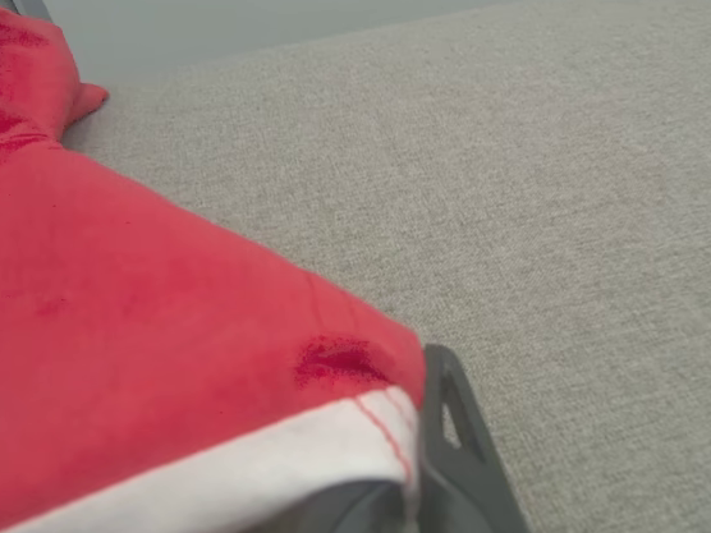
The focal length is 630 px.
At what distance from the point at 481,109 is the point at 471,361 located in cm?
12.8

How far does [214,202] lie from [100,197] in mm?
35

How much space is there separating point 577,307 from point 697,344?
2.8 cm

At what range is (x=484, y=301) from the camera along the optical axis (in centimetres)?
15.8

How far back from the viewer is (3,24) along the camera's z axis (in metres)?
0.264

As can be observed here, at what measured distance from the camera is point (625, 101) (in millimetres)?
234

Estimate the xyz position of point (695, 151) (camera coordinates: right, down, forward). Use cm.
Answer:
(11.2, -3.8, 20.4)

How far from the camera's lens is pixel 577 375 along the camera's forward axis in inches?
5.38

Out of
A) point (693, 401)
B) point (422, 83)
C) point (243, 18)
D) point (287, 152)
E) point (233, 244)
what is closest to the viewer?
point (693, 401)

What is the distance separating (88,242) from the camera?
169mm

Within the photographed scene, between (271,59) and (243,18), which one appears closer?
(271,59)

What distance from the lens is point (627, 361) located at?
13.8 cm

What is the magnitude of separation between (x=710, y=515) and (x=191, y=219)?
138mm

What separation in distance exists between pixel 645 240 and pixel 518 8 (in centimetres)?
22.2

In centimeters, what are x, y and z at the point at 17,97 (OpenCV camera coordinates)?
(-12.5, -6.2, 24.6)

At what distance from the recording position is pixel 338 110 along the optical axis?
0.836 feet

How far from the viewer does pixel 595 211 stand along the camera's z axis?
18.2 centimetres

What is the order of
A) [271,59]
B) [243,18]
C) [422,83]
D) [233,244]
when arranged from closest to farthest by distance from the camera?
1. [233,244]
2. [422,83]
3. [271,59]
4. [243,18]

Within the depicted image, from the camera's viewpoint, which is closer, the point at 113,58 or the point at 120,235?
the point at 120,235

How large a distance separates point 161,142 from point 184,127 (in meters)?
0.013

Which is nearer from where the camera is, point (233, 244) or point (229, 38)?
point (233, 244)

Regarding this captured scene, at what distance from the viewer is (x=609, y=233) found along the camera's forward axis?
0.174m

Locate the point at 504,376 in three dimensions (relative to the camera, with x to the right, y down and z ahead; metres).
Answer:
(0.033, 0.025, 0.138)
